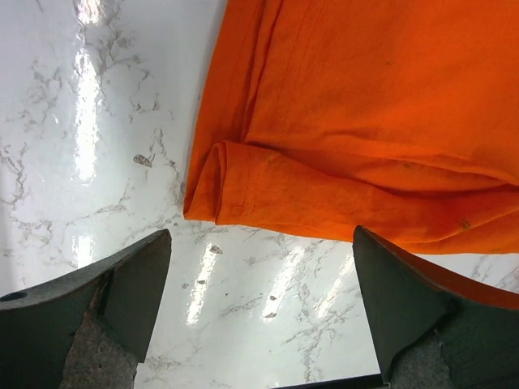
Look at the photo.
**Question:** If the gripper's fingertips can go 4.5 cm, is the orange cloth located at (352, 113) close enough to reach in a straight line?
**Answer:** no

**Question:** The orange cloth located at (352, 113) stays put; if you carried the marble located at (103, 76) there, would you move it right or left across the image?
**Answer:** right

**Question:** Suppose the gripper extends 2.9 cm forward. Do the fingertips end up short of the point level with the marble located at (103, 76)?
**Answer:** yes

